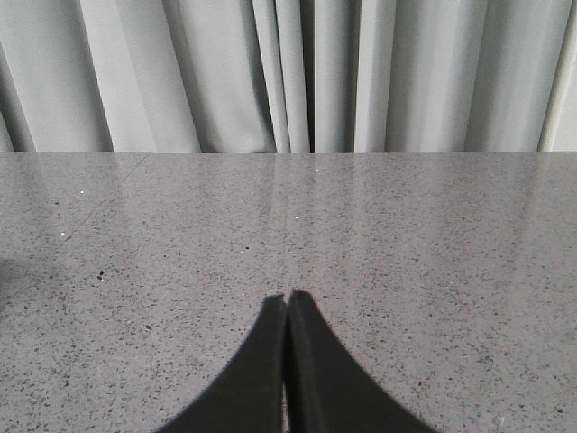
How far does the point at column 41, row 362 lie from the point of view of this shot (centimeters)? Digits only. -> 29.8
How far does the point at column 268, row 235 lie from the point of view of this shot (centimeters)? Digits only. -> 44.2
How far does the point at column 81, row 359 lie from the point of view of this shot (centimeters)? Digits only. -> 29.9
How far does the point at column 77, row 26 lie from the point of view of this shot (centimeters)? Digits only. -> 62.0
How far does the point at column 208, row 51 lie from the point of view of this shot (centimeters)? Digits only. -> 62.8
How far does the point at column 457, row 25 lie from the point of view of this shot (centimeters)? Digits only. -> 57.0
